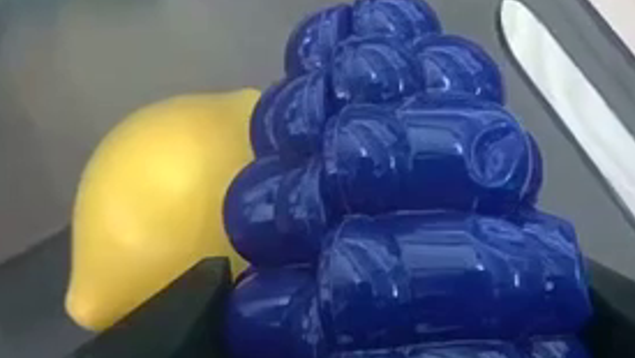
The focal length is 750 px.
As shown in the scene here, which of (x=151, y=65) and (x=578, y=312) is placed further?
(x=151, y=65)

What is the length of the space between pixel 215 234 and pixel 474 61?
7.7 cm

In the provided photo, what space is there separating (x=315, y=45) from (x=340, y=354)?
4.2cm

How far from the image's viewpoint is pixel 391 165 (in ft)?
0.271

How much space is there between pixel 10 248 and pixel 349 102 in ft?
0.462

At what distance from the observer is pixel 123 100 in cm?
21.0

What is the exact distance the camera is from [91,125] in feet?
0.685

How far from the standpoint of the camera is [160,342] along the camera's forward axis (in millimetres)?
77

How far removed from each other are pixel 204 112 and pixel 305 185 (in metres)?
0.077

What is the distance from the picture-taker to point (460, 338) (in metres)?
0.079

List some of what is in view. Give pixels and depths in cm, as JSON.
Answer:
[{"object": "yellow lemon", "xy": [132, 215], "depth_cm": 15.3}]

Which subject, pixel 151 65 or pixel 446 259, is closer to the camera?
pixel 446 259

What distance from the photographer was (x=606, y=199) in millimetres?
138

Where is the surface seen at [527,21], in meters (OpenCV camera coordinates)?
(0.037, -0.028, 0.133)

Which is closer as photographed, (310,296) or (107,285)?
(310,296)

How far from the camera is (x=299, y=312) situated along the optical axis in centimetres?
8.4

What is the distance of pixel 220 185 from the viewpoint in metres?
0.154

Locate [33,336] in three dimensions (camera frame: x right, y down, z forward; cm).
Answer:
(-7.2, 4.0, 19.2)
